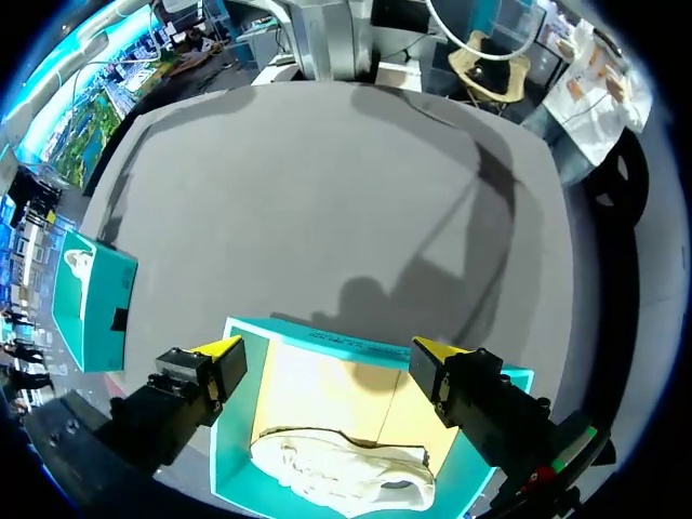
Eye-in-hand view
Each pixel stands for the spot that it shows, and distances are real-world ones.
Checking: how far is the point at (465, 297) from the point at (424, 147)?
about 12.4 inches
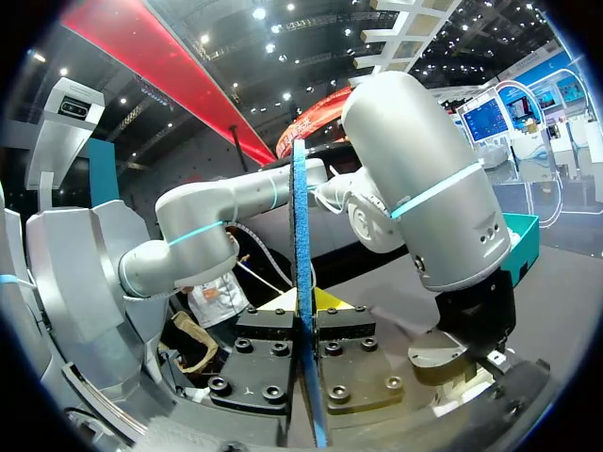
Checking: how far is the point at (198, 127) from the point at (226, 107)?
about 50.1 inches
